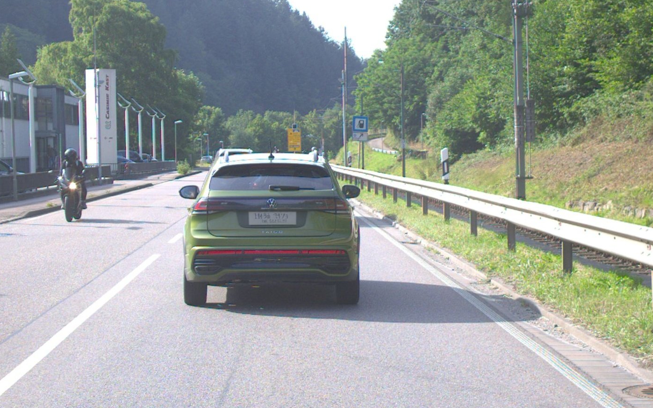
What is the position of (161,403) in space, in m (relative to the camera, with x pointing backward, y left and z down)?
(-9.89, 1.02, 1.22)

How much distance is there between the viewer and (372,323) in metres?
14.5

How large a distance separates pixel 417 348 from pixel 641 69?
57.7m

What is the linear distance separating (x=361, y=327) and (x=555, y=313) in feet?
6.30

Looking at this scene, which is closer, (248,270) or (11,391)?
(11,391)

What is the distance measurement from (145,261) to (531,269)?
616 cm

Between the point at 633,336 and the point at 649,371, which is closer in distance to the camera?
the point at 649,371

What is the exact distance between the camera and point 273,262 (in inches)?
570

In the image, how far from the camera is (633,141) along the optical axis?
2567 inches

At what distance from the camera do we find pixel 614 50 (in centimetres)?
7365

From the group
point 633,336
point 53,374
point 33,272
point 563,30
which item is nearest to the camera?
point 53,374

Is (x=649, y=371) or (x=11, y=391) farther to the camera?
(x=649, y=371)

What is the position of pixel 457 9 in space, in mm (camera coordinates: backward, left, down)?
(-60138, -4914, -7256)

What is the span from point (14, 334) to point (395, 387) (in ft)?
13.5

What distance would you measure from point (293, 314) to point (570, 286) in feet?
9.32

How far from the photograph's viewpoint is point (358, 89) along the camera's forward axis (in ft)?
227

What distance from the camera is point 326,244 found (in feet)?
47.7

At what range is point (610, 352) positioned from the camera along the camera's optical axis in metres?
12.2

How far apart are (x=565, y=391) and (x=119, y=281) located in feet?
30.5

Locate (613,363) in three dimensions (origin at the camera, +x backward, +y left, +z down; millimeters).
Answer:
(-11781, -2094, 1156)

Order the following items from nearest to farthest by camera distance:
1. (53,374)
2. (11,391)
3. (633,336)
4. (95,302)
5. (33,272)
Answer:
(11,391) < (53,374) < (633,336) < (95,302) < (33,272)

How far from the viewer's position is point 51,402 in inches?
386

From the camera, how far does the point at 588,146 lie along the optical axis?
70.0m
